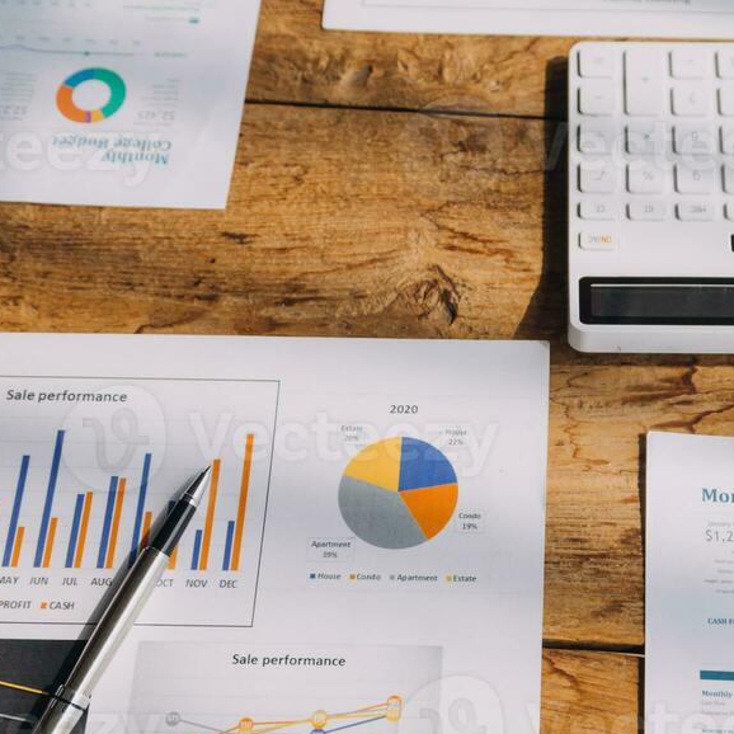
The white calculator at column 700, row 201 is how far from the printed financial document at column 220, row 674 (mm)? about 241 mm
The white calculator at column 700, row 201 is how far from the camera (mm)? about 494 mm
